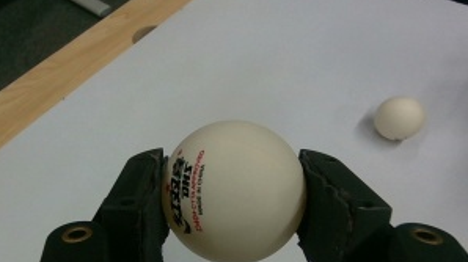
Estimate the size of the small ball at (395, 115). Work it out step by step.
True size ≈ 3.9 cm
Edge pixels: (383, 101), (413, 135)
Size in the image = sqrt((413 - 383)^2 + (135 - 101)^2) = 45 px
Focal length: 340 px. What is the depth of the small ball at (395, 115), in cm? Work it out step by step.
Distance from the camera = focal length * true size / size in the image = 340 * 3.9 / 45 = 29.5 cm
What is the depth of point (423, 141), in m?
0.316
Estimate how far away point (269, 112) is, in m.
0.346
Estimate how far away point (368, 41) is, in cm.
39.6
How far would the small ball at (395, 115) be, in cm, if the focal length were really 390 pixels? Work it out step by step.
Distance from the camera = focal length * true size / size in the image = 390 * 3.9 / 45 = 33.8 cm
